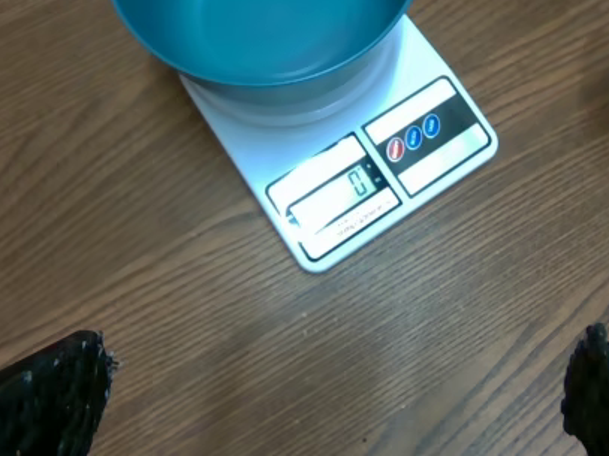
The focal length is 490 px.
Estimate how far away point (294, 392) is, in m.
0.29
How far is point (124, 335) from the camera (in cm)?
29.8
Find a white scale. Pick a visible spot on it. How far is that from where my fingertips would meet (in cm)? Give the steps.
Where the fingertips would meet: at (341, 359), depth ≈ 9.5 cm
White scale: at (349, 159), depth ≈ 30.7 cm
Ahead = object depth − fingertip depth = 30.7 − 9.5 = 21.2 cm
Right of the fingertips ≈ 0.3 cm
Down from the fingertips ≈ -5.2 cm
Straight-line distance = √(ahead² + right² + down²) = √(21.2² + 0.3² + (-5.2)²) = 21.8 cm
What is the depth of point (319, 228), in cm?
29.9
